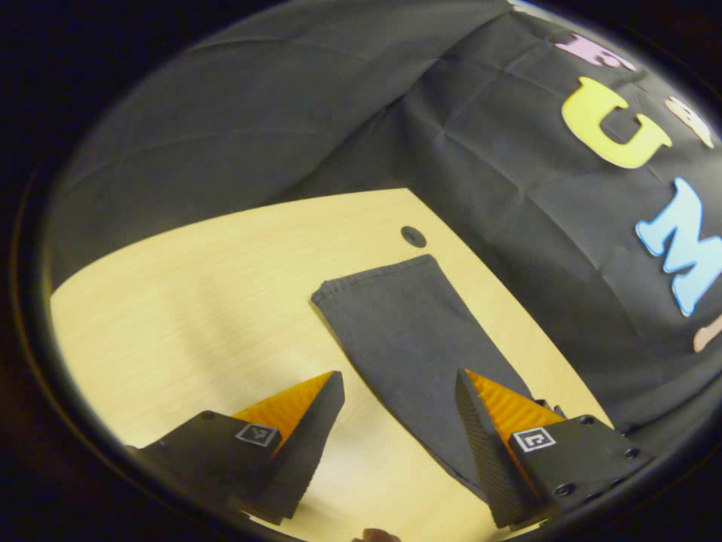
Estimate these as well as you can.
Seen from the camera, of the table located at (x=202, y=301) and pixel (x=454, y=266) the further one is pixel (x=454, y=266).
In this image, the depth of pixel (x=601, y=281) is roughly 37.8 centimetres.
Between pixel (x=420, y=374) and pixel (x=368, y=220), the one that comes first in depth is pixel (x=420, y=374).
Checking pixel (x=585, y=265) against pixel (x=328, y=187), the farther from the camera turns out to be pixel (x=328, y=187).
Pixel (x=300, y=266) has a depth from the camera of 28.8 centimetres.
